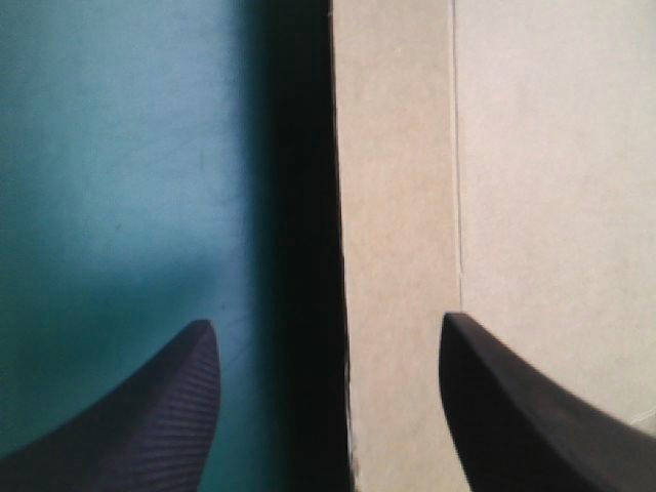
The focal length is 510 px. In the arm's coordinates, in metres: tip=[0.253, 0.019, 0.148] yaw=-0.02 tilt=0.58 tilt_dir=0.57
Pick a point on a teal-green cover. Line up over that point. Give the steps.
Teal-green cover: at (104, 154)
Spot straight below the gripper: (223, 296)
Error right in the image ≈ -0.039 m
Error up in the image ≈ 0.053 m
Image right, in the arm's axes = (cos(yaw), sin(yaw)) = (cos(-0.02), sin(-0.02)) = (1.000, -0.020)
Image up, in the arm's axes = (-sin(yaw), cos(yaw)) = (0.020, 1.000)
Move = error right × image right + error up × image up = -0.039 × (1.000, -0.020) + 0.053 × (0.020, 1.000) = (-0.038, 0.054) m
Target = tip + move = (0.253, 0.019) + (-0.038, 0.054) = (0.215, 0.073) m
Length of the move = √((-0.038)² + 0.054²) = 0.066 m
Lined up to begin with (within 0.02 m)? 0.066 ≥ 0.02, so no
